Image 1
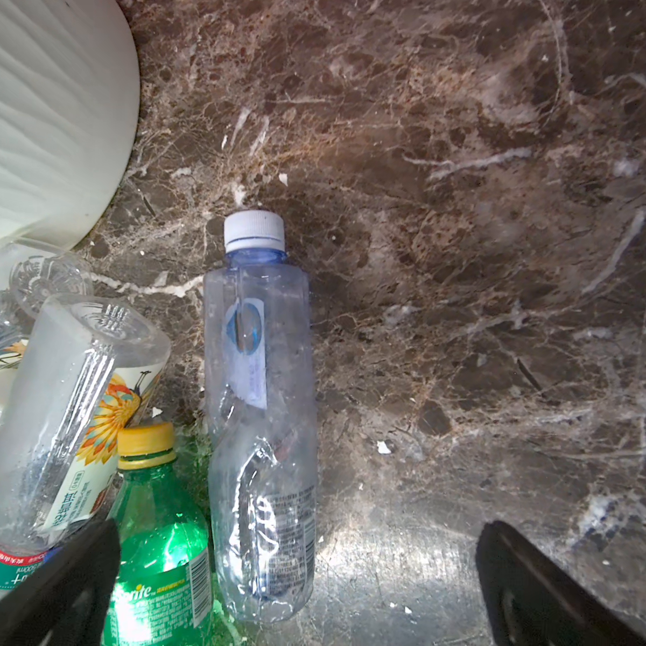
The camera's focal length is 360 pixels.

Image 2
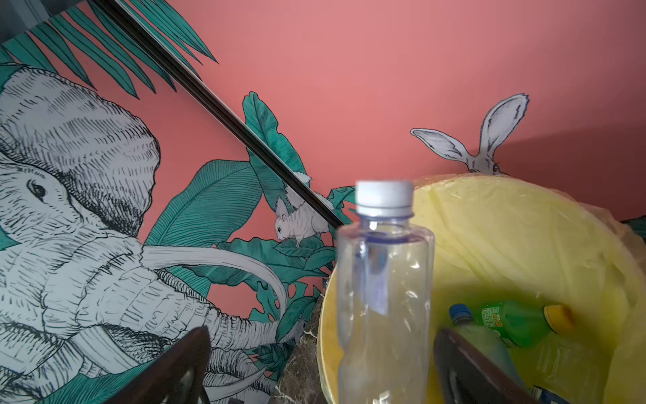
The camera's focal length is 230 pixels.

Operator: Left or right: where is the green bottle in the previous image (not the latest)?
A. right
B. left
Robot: B
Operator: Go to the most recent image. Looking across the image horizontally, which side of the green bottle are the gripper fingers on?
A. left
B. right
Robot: A
